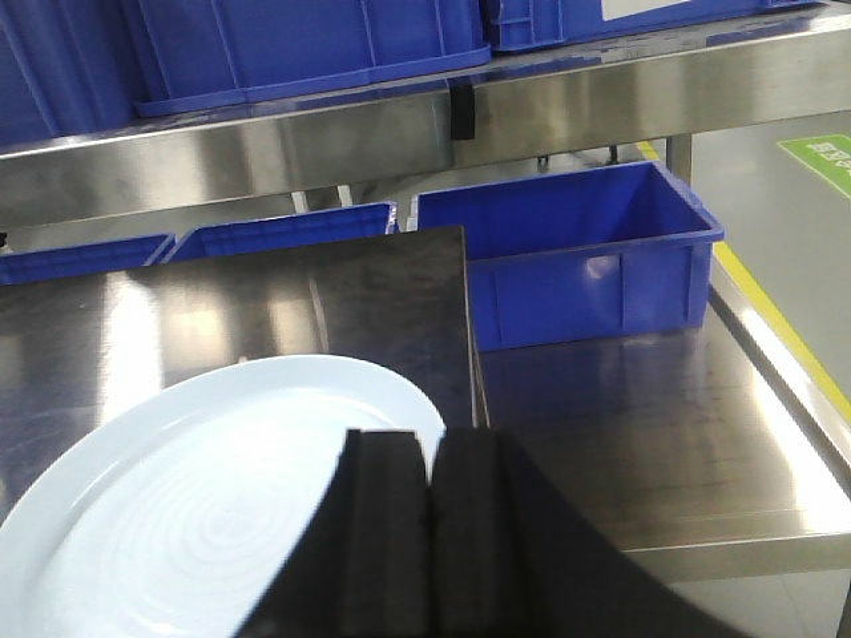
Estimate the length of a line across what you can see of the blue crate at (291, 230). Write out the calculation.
Physical size ≈ 37.8 cm
Endpoints: (175, 246), (394, 217)
Size in pixels = √((394 − 175)² + (246 − 217)²) = 221 px
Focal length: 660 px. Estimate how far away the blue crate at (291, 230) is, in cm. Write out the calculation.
Distance from the camera = focal length × physical size ÷ size in pixels = 660 × 37.8 ÷ 221 = 112.9 cm
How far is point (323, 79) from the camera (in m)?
0.66
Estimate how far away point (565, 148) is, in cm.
49.9
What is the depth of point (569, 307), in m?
1.07
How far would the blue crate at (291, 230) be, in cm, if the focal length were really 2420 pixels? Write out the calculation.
Distance from the camera = focal length × physical size ÷ size in pixels = 2420 × 37.8 ÷ 221 = 413.9 cm
